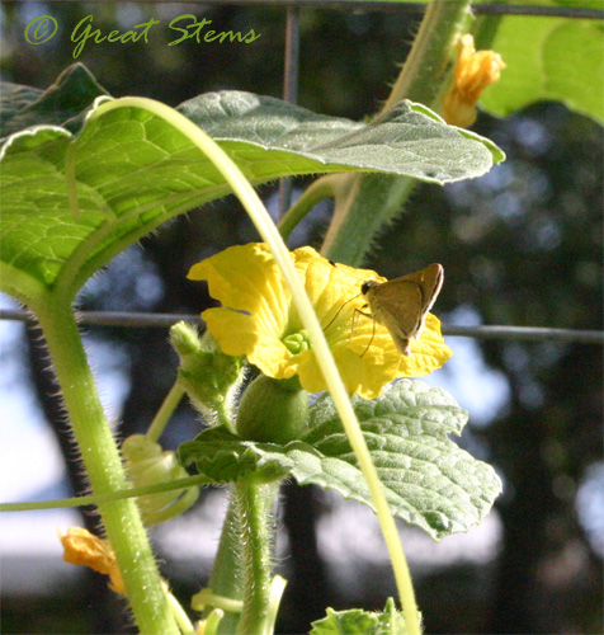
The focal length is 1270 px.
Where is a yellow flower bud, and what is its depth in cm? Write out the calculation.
Pixel: (470, 81)
Edges: (454, 125), (480, 51)
Span in pixels = sqrt((480 - 454)**2 + (125 - 51)**2) = 78 px
Physical span ~ 1.7 cm
Depth = focal length * physical span / span in pixels = 1270 * 1.7 / 78 = 27.7 cm
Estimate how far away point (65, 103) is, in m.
0.210
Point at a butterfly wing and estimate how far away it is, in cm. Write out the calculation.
Pixel: (406, 304)
Edges: (388, 330), (433, 264)
Span in pixels = sqrt((433 - 388)**2 + (330 - 264)**2) = 80 px
Physical span ~ 1.3 cm
Depth = focal length * physical span / span in pixels = 1270 * 1.3 / 80 = 20.6 cm
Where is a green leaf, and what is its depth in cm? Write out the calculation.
Pixel: (392, 448)
Edges: (184, 443), (494, 471)
Span in pixels = sqrt((494 - 184)**2 + (471 - 443)**2) = 311 px
Physical span ~ 4.9 cm
Depth = focal length * physical span / span in pixels = 1270 * 4.9 / 311 = 20.0 cm
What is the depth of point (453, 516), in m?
0.192
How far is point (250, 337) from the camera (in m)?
0.203
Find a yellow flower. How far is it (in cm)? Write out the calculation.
Pixel: (283, 329)
Edges: (189, 276), (433, 370)
Span in pixels = sqrt((433 - 189)**2 + (370 - 276)**2) = 261 px
Physical span ~ 4.3 cm
Depth = focal length * physical span / span in pixels = 1270 * 4.3 / 261 = 20.9 cm
